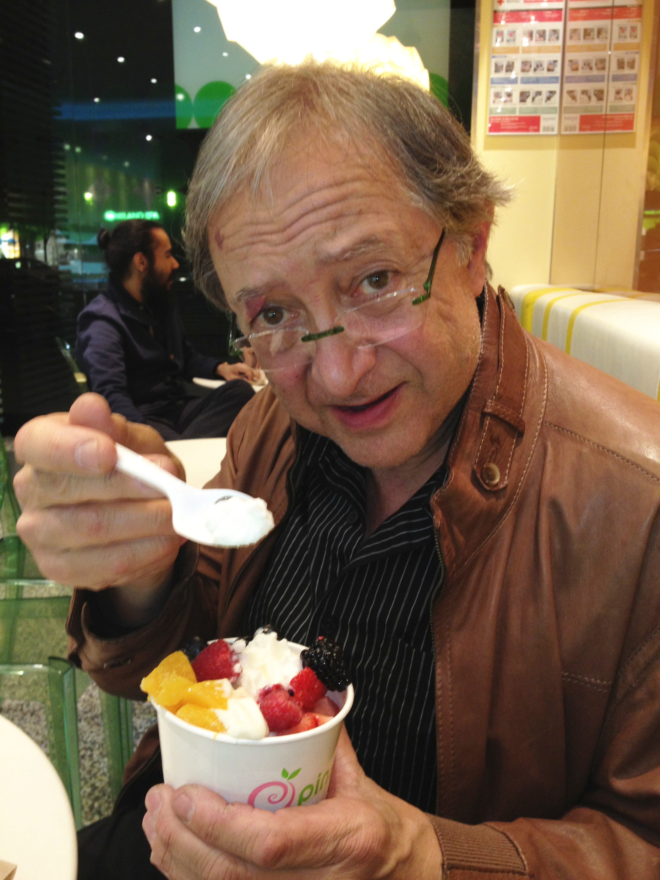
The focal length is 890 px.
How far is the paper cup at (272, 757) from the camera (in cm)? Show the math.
Edges: (157, 725), (351, 708)
Actual size across the line of sight ≈ 9.5 cm
Size in the image = √((351 - 157)² + (725 - 708)²) = 195 px
Depth = focal length × actual size / size in the image = 890 × 9.5 / 195 = 43.4 cm
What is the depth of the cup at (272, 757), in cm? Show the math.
Edges: (157, 721), (352, 703)
Actual size across the line of sight ≈ 9.6 cm
Size in the image = √((352 - 157)² + (721 - 703)²) = 196 px
Depth = focal length × actual size / size in the image = 890 × 9.6 / 196 = 43.6 cm
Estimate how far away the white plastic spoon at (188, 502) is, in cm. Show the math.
Edges: (115, 465), (273, 526)
Actual size across the line of sight ≈ 8.1 cm
Size in the image = √((273 - 115)² + (526 - 465)²) = 169 px
Depth = focal length × actual size / size in the image = 890 × 8.1 / 169 = 42.7 cm
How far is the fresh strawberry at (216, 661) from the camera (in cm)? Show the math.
Edges: (192, 667), (241, 668)
Actual size across the line of sight ≈ 2.4 cm
Size in the image = √((241 - 192)² + (668 - 667)²) = 49 px
Depth = focal length × actual size / size in the image = 890 × 2.4 / 49 = 43.6 cm
